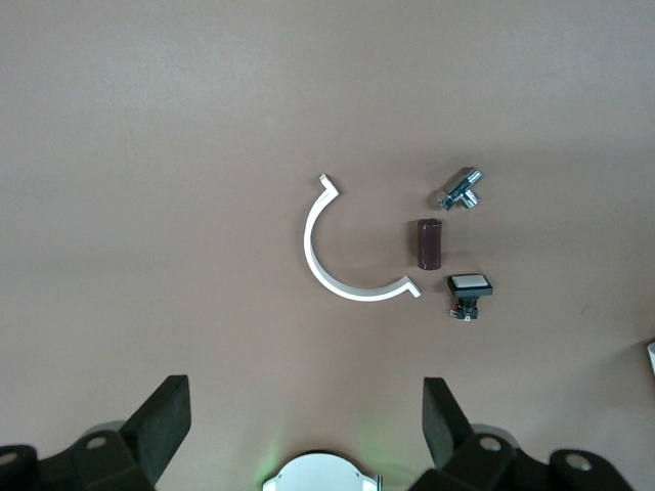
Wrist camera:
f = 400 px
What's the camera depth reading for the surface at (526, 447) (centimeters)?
64.0 cm
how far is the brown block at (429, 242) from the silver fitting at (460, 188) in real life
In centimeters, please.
7.6 cm
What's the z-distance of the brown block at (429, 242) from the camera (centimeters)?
49.9 cm
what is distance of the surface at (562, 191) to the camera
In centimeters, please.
50.0 cm
